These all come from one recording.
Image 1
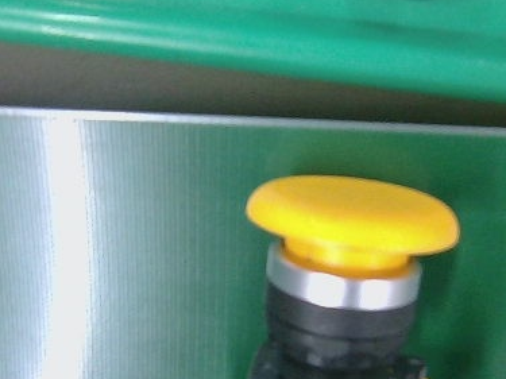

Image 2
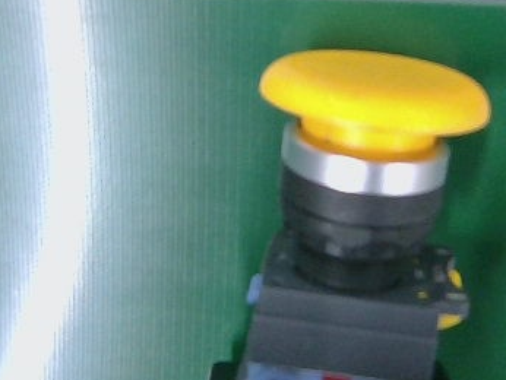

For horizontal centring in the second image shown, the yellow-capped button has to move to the left.
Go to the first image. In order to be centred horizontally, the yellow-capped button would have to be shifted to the left.
